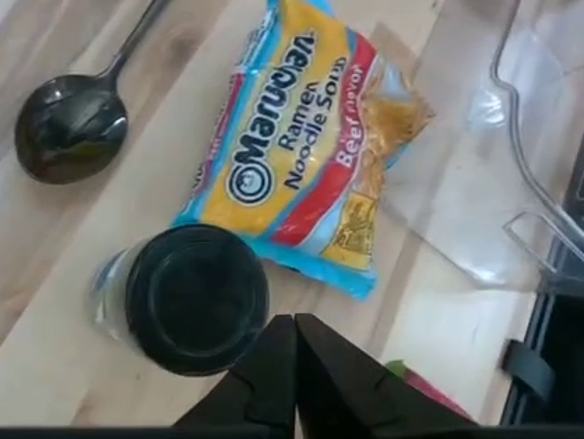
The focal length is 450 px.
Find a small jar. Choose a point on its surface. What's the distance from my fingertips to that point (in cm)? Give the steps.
Where the fingertips would meet: pixel (299, 335), depth ≈ 11.0 cm
Small jar: pixel (180, 297), depth ≈ 12.8 cm
Forward = object depth − fingertip depth = 12.8 − 11.0 = 1.8 cm
Right of the fingertips ≈ -3.2 cm
Down from the fingertips ≈ -0.8 cm
Total distance = √(forward² + right² + down²) = √(1.8² + (-3.2)² + (-0.8)²) = 3.8 cm
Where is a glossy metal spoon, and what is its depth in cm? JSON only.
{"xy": [70, 125], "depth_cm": 18.9}
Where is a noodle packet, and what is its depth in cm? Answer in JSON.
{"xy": [295, 140], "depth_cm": 21.6}
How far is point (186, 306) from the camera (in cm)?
12.8
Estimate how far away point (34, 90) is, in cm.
21.2
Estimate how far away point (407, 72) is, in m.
0.321
